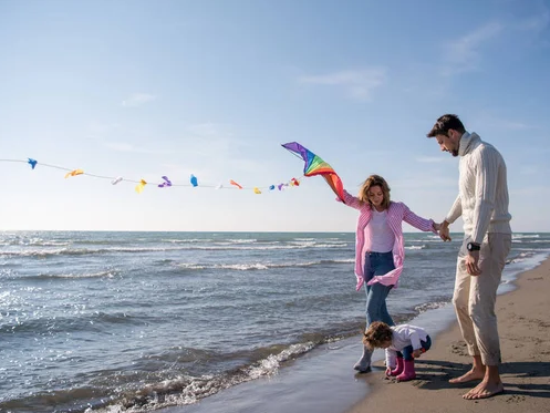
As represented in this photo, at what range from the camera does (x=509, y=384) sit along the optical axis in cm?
330

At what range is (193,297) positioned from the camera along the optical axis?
989cm

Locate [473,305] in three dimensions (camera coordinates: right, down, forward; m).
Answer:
(1.53, 0.76, 3.13)

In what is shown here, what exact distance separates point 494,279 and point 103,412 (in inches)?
132

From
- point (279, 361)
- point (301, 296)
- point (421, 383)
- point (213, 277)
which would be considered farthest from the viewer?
point (213, 277)

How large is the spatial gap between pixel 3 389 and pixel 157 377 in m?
1.49

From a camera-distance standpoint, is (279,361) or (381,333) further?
(279,361)

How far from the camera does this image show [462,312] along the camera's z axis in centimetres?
343

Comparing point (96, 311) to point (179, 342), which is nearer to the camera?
point (179, 342)

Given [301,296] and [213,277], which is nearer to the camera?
[301,296]

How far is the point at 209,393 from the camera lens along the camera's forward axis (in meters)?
3.85

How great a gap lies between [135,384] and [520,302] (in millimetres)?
6914

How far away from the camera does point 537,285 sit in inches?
401

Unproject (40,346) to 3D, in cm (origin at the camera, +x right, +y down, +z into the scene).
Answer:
(-324, 193, 583)

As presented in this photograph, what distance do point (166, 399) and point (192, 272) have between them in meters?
12.4

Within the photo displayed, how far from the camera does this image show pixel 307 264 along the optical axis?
19623 millimetres

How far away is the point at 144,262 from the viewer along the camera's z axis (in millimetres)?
20480

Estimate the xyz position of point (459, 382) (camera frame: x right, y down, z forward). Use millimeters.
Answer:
(1586, 1510, 3477)

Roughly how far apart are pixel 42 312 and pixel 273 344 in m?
5.18

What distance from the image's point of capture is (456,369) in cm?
399

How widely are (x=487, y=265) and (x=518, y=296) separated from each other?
6673 mm

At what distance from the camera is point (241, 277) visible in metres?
14.1

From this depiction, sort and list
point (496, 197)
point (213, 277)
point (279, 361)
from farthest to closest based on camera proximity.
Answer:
1. point (213, 277)
2. point (279, 361)
3. point (496, 197)
